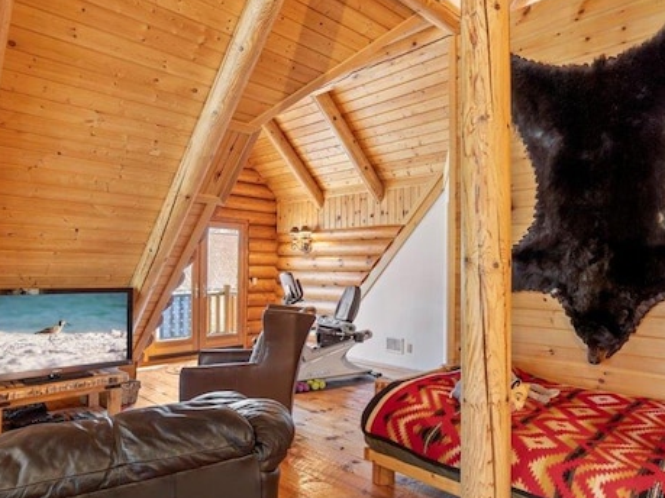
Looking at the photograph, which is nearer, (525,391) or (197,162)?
(525,391)

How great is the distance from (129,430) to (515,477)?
1600mm

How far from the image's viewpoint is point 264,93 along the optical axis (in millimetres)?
3993

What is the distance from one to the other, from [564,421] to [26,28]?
337 cm

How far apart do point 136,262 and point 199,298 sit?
3.18 m

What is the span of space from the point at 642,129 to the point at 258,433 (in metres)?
2.90

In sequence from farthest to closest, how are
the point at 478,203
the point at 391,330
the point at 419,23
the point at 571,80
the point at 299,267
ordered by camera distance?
the point at 299,267, the point at 391,330, the point at 419,23, the point at 571,80, the point at 478,203

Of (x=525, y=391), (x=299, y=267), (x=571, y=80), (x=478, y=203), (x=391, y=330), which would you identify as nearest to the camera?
(x=478, y=203)

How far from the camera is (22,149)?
3182 mm

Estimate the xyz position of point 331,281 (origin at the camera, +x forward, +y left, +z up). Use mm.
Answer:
(7129, 1, -472)

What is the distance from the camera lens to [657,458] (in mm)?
1874

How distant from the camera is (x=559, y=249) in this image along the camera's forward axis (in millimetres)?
3282

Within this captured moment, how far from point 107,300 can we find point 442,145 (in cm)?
361

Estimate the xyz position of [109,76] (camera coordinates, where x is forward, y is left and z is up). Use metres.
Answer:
(3.11, 1.31, 1.02)

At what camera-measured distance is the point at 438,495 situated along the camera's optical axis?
2.67 m

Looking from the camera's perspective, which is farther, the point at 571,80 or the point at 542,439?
the point at 571,80

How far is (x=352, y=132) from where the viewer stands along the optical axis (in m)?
6.10

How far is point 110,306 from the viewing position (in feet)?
13.7

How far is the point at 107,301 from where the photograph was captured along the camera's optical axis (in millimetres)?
4153

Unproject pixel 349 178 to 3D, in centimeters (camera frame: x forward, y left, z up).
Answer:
(677, -26, 95)

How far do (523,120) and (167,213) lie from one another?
110 inches

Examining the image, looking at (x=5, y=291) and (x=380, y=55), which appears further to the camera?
(x=380, y=55)

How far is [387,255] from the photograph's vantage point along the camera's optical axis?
6.04 meters
